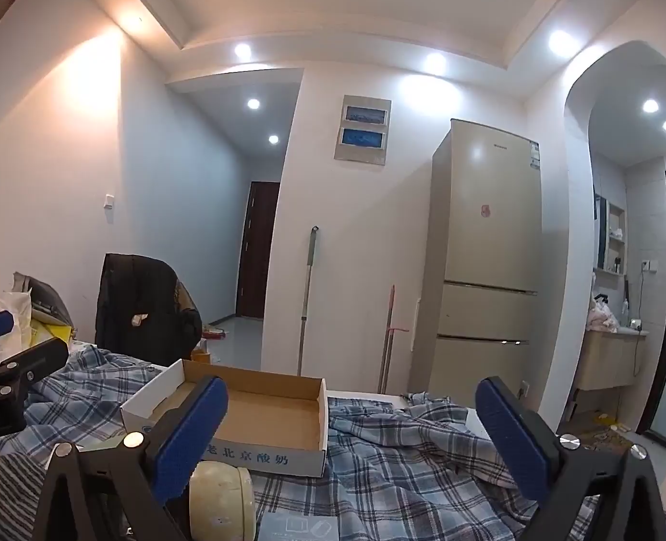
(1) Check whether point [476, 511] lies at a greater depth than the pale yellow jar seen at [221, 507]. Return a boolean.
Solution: true
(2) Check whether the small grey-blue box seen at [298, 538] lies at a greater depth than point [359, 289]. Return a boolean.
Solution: false
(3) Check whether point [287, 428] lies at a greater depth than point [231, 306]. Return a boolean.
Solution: false
